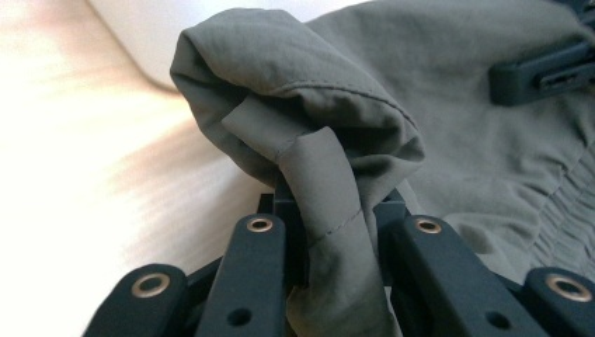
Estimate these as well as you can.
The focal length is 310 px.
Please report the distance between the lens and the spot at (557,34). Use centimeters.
15.6
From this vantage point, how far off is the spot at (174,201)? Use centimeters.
16.1
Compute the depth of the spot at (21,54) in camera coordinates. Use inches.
7.7
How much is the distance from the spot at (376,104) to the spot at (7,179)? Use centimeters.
17.5
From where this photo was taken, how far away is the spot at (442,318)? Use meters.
0.051
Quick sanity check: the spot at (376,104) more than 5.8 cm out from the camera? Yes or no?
Yes
